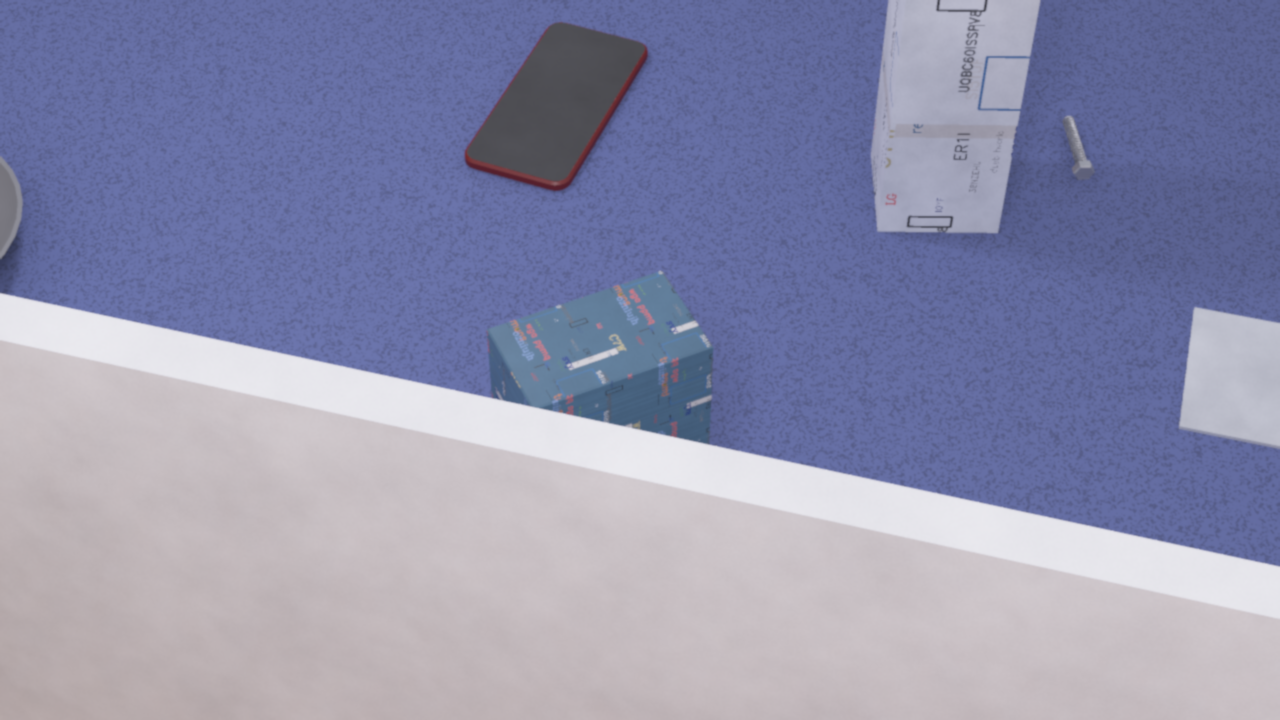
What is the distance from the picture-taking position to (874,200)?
52.99 inches

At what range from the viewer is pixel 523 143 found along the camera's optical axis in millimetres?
1370

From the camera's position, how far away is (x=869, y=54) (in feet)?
4.74

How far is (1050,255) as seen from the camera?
4.306 ft

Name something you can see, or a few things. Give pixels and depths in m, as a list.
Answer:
- bolt (1077, 151): 1.363 m

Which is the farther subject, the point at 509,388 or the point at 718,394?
the point at 718,394

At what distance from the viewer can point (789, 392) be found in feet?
4.05

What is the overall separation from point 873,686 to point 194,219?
740mm

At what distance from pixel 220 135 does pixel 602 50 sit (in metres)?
0.27

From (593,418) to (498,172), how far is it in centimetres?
36.3

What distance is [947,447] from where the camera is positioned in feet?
3.96

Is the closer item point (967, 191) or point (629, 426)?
point (629, 426)

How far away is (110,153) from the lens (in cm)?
137.4

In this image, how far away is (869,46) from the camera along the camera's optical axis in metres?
1.45

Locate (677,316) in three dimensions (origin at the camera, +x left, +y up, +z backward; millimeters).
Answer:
(-19, 22, -1050)

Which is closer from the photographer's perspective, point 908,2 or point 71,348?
point 71,348

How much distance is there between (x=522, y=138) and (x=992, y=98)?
31.7cm

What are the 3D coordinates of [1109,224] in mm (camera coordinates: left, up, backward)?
(-301, 87, -1331)
